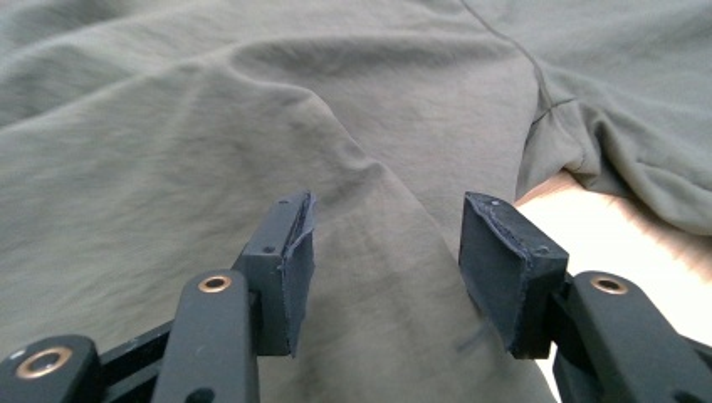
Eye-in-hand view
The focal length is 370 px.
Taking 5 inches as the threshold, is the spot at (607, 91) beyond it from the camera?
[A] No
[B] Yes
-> [B] Yes
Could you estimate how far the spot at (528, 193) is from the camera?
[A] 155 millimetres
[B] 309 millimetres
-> [A] 155 millimetres
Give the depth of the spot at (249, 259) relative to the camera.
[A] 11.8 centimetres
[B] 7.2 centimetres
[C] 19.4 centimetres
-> [B] 7.2 centimetres
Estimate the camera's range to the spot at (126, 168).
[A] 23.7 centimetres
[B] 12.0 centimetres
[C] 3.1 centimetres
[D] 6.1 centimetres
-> [B] 12.0 centimetres
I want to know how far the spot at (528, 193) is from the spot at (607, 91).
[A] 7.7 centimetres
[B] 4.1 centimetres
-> [A] 7.7 centimetres
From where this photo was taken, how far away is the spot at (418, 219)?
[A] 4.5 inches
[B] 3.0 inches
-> [A] 4.5 inches
